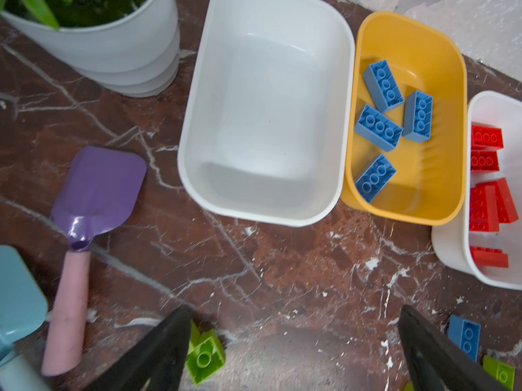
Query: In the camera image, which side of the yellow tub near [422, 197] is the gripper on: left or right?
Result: Left
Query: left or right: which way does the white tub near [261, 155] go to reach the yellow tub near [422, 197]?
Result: Right
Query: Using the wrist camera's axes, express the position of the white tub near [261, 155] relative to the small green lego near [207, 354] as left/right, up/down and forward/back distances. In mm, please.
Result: Right 47 millimeters, up 201 millimeters and forward 56 millimeters
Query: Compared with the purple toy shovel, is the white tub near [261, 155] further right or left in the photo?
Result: Right
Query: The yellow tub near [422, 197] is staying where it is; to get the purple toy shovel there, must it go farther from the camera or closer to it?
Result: Farther
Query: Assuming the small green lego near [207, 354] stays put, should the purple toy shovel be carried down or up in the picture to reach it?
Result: Down
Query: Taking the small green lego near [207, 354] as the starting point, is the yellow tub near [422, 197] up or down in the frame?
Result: Up
